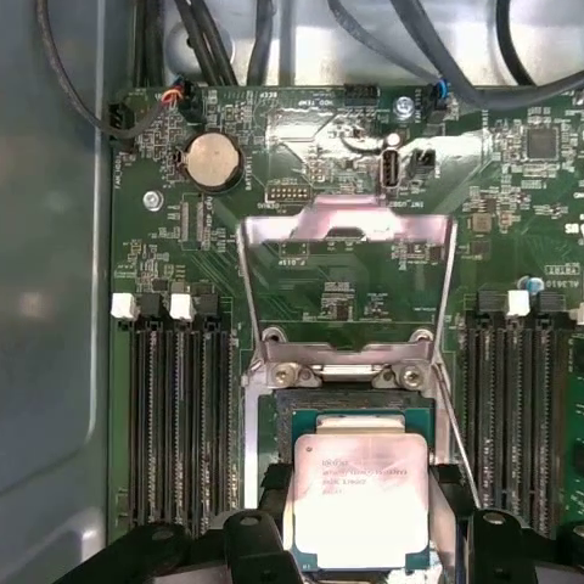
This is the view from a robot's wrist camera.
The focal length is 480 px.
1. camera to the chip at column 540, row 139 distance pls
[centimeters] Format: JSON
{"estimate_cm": 17.9}
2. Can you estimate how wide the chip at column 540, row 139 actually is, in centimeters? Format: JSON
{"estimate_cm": 1.1}
